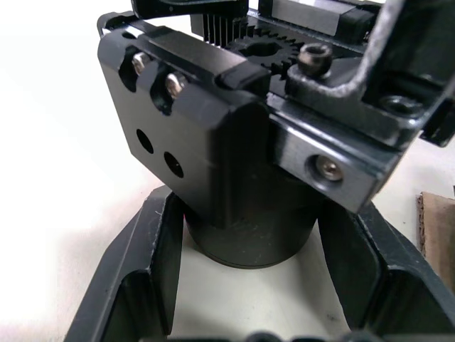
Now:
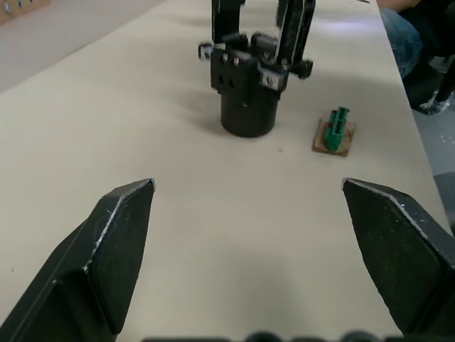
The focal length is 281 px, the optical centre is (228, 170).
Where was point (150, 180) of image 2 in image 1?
on the gripper
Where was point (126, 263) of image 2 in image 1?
on the gripper
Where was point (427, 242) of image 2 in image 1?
on the gripper
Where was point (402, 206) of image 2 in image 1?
on the gripper
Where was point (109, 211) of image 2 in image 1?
on the gripper
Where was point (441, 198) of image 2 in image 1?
out of view
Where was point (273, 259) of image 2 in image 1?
out of view
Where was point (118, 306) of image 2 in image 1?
on the gripper
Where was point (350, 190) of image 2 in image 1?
on the gripper
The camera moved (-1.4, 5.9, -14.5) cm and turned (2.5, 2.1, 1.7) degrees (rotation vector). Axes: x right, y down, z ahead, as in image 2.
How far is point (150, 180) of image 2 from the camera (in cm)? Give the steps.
In image 1: it moves with the camera, so can't triangulate
Depth ≈ 9.8 cm
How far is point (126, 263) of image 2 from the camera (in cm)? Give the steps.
In image 1: it moves with the camera, so can't triangulate
Depth ≈ 7.3 cm
